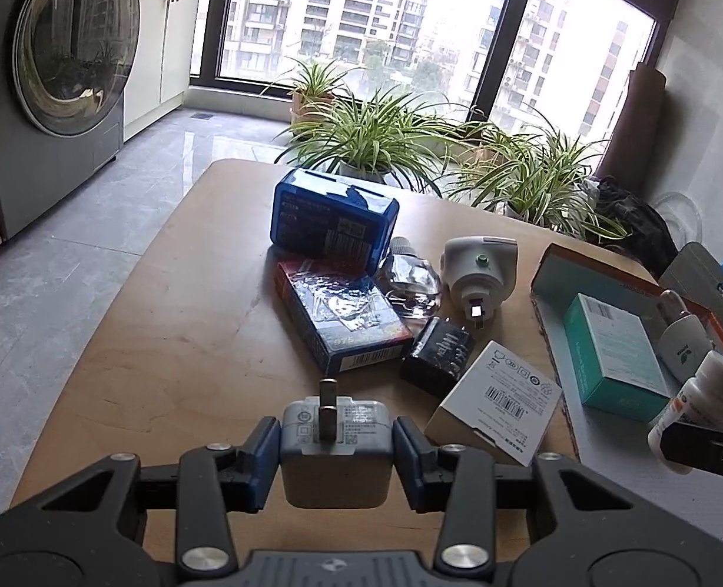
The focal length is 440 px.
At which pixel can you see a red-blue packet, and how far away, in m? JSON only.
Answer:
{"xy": [345, 314], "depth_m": 0.261}

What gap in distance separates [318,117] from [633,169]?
1.26 m

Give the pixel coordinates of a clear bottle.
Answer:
(410, 282)

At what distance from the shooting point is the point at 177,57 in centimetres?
142.4

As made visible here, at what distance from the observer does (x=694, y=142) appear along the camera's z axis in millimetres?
1250

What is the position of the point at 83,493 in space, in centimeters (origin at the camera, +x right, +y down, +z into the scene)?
(-5.9, 4.2, 7.2)

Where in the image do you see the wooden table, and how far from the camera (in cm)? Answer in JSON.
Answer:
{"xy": [198, 338], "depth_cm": 24.2}

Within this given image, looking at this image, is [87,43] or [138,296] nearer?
[138,296]

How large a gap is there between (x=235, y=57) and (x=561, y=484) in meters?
2.00

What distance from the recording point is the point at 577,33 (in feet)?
4.91

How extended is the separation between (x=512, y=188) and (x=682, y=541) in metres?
1.20

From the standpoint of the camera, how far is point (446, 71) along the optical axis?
1683mm

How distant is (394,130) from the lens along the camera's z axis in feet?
3.75

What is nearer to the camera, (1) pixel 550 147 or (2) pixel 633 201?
(2) pixel 633 201

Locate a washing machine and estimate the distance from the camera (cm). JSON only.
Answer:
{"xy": [57, 73], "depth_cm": 71.5}

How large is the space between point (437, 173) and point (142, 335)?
136.0cm

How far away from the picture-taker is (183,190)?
3.690 feet

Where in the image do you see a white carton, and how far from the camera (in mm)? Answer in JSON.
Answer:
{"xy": [496, 403], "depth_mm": 223}

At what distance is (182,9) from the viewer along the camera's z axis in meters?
1.31

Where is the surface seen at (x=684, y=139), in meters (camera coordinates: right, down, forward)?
(1.271, -0.632, 1.305)

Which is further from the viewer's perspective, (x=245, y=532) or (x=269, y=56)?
(x=269, y=56)

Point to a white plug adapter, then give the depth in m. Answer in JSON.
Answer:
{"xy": [337, 456], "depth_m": 0.125}

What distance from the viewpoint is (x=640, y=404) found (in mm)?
261
